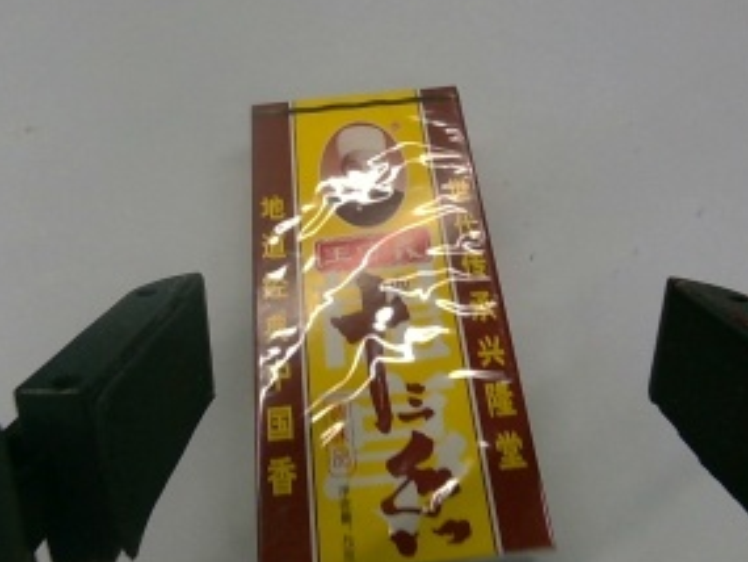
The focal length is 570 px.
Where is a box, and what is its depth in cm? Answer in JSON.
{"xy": [400, 476], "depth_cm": 11.6}
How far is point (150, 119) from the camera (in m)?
0.187
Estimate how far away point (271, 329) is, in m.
0.130
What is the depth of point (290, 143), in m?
0.153
